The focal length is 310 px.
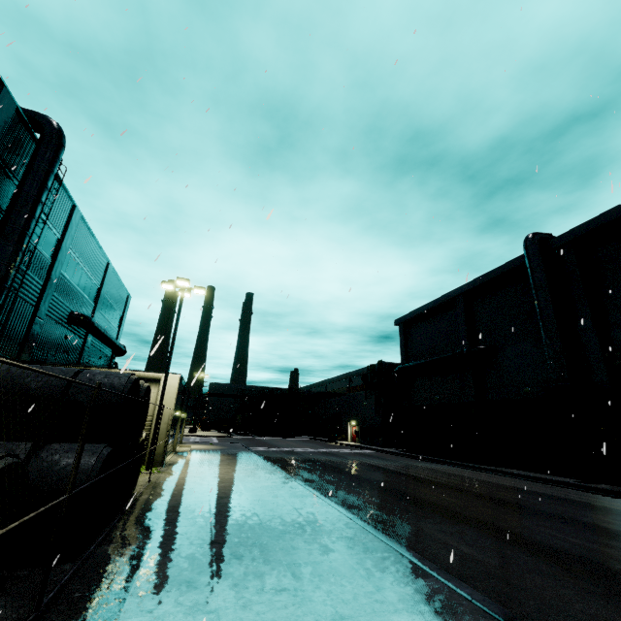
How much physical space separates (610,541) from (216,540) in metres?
10.8

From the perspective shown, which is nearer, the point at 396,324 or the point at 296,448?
the point at 296,448

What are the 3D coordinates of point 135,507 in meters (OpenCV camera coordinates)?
(-5.28, 5.96, 9.37)

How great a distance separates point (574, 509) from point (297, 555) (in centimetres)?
1271

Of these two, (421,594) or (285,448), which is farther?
(285,448)

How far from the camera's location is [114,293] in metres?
29.9

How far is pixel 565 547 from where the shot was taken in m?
8.09

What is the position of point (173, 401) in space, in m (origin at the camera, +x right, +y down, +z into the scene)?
(-8.00, 5.29, 18.09)

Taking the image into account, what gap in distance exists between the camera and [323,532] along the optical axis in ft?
24.9

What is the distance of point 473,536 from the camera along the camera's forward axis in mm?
8656

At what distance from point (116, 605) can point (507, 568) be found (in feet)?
24.7

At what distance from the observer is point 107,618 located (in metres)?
4.30

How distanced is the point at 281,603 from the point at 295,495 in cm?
721

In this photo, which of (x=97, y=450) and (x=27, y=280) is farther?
(x=27, y=280)

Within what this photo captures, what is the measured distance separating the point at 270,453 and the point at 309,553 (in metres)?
23.9

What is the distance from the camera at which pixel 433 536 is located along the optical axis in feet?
27.9

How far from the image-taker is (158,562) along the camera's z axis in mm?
5621

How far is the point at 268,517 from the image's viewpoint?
8.53m

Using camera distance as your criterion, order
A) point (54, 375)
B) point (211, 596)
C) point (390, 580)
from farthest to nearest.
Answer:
point (390, 580) → point (211, 596) → point (54, 375)

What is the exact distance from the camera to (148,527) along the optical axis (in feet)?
26.7

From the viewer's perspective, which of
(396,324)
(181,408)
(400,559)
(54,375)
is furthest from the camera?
(396,324)

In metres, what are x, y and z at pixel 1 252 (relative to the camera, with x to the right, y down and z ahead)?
(-12.47, -2.33, 12.53)

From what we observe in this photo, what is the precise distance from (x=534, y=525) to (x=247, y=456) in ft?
58.6
